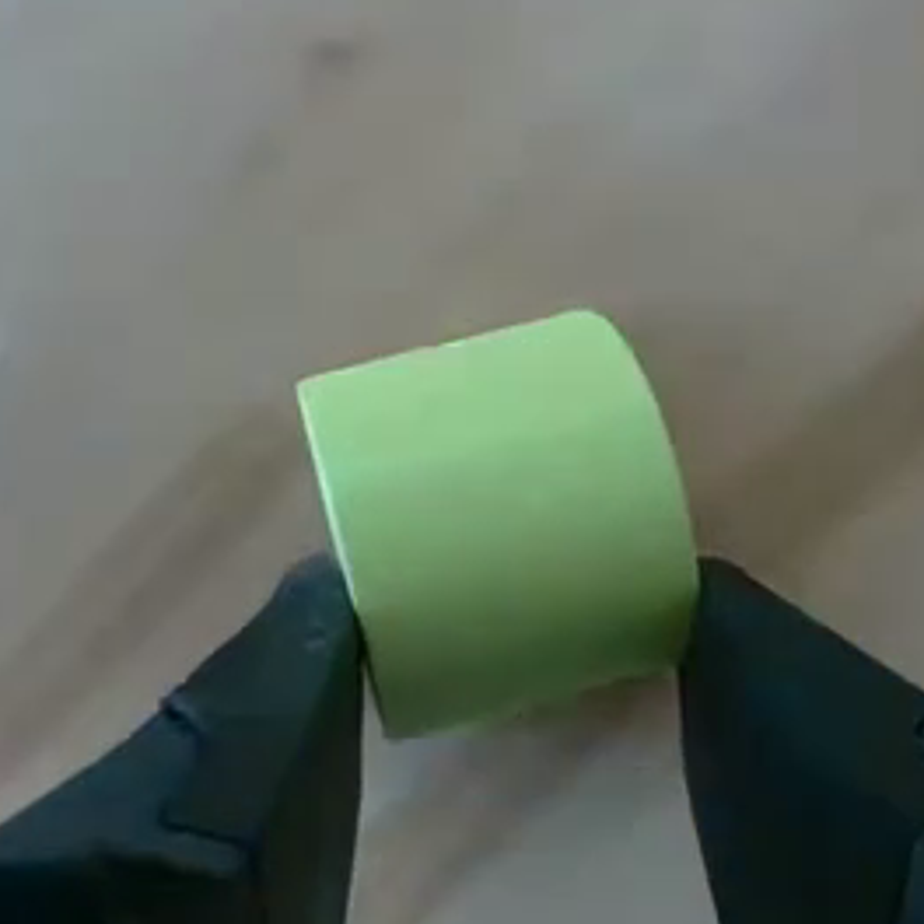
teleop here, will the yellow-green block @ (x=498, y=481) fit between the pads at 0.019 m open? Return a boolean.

false

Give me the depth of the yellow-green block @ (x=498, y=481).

95 mm

